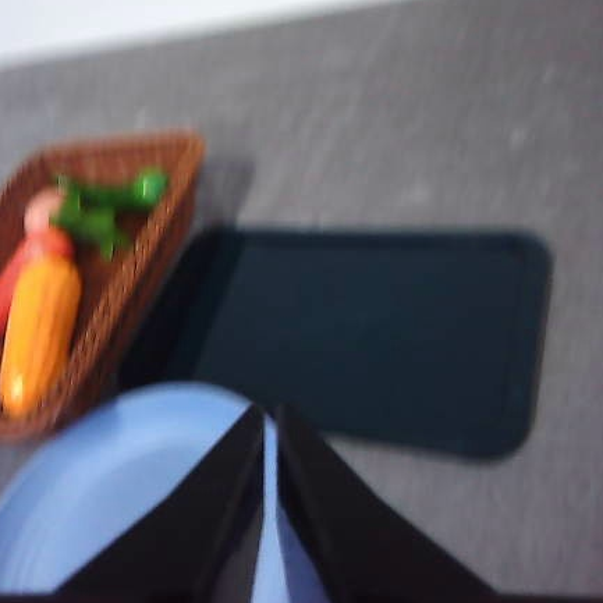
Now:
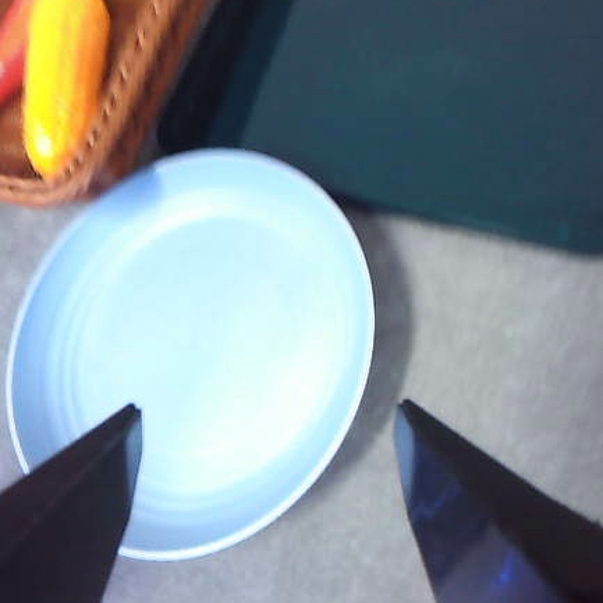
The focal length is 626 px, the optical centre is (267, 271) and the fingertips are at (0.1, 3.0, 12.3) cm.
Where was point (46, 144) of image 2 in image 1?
[19, 387]
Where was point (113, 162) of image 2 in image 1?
[79, 399]
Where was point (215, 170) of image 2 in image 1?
[170, 404]
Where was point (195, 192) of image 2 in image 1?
[151, 424]
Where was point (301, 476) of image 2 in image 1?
out of view
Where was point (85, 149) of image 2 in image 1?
[55, 390]
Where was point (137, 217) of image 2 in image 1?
[94, 450]
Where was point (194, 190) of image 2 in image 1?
[150, 422]
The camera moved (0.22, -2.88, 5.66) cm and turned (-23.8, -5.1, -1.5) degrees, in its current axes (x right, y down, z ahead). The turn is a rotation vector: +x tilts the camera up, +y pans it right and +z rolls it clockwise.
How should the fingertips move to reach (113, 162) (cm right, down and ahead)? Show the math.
In image 1: (79, 399)
Lens distortion: small
Without the rotation = (79, 399) rotated by (23.8, 5.1, 1.5) degrees = (139, 131)
Disparity in y = 131 - 162 = -31 px
Pixels from centre = 131 - 271 = -140 px
Depth = (focal length * move down - pixels from centre * move ahead) / disparity = (626 * (-2.88) - (-140) * 5.66) / (-31) = (-1802.88 - (-792.4)) / (-31) = -1010.48 / (-31) = 32.6 cm
Right of the camera = (x - centre x) * depth / focal length = (113 - 267) * 32.6 / 626 = -8.0 cm
Down from the camera = (y - centre y) * depth / focal length = (162 - 271) * 32.6 / 626 = -5.7 cm
Offset = (right, down, depth) - fingertips = (-8.0, -5.7, 32.6) - (0.1, 3.0, 12.3) = (-8.1, -8.7, 20.3) cm
Between the fingers? no
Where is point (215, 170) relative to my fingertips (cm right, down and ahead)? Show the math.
In image 1: (170, 404)
Lens distortion: small
Without the rotation = (170, 404) rotated by (23.8, 5.1, 1.5) degrees = (227, 138)
Disparity in y = 138 - 170 = -32 px
Pixels from centre = 138 - 271 = -133 px
Depth = (focal length * move down - pixels from centre * move ahead) / disparity = (626 * (-2.88) - (-133) * 5.66) / (-32) = (-1802.88 - (-752.78)) / (-32) = -1050.1 / (-32) = 32.8 cm
Right of the camera = (x - centre x) * depth / focal length = (215 - 267) * 32.8 / 626 = -2.7 cm
Down from the camera = (y - centre y) * depth / focal length = (170 - 271) * 32.8 / 626 = -5.3 cm
Offset = (right, down, depth) - fingertips = (-2.7, -5.3, 32.8) - (0.1, 3.0, 12.3) = (-2.8, -8.3, 20.5) cm
Between the fingers? no
